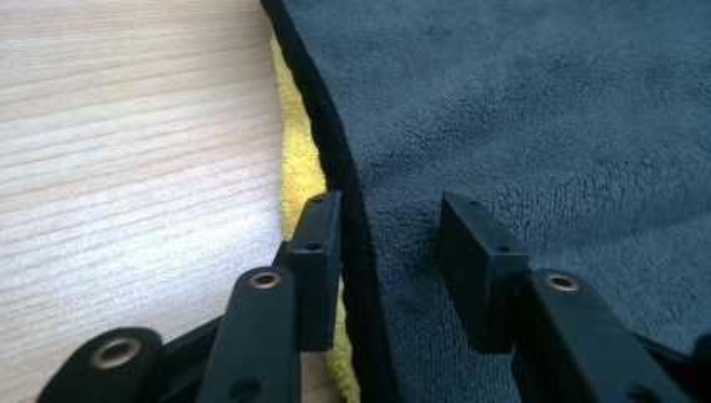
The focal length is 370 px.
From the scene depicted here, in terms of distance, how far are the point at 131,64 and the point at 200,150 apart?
0.050 metres

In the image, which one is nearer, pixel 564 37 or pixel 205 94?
pixel 205 94

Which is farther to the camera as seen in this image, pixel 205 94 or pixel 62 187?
pixel 205 94

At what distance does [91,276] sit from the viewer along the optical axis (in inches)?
4.21

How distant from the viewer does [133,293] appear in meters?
0.106

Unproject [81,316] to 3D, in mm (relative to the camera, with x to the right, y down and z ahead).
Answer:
(-77, 32, 102)

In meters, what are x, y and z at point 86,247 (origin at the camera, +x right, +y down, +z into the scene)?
(-0.082, 0.014, 0.110)

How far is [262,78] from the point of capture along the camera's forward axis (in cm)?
14.7

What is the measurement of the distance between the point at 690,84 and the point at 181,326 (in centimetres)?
24.7

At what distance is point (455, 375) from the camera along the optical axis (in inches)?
3.66

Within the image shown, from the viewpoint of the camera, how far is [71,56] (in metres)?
0.141

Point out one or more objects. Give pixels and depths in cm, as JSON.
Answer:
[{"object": "yellow underside", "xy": [294, 168], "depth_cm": 11.8}]

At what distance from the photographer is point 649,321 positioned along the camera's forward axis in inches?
4.22

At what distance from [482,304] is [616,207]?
0.084 meters

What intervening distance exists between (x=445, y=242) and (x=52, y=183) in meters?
0.126

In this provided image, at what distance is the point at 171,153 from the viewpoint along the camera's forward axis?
0.421 feet

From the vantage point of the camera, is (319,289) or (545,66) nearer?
(319,289)

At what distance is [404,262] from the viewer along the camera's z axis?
0.334 ft
